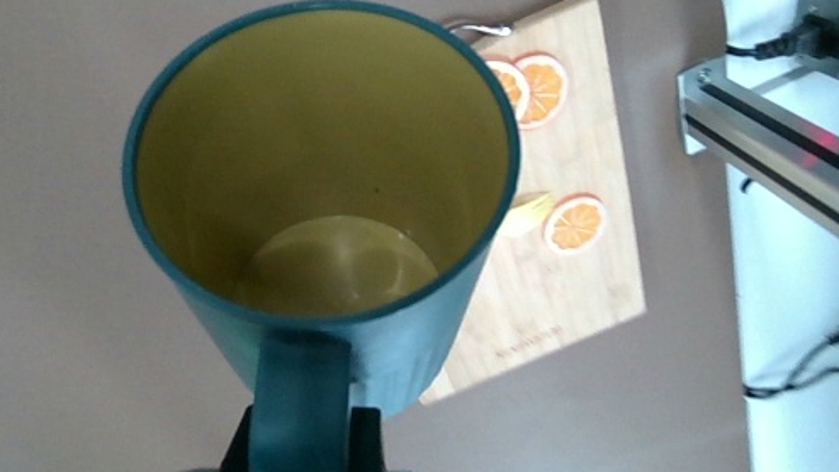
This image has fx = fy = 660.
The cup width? Maybe 6.9 cm.
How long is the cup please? I'd say 9.7 cm.
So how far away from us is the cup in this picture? Close to 19.5 cm.
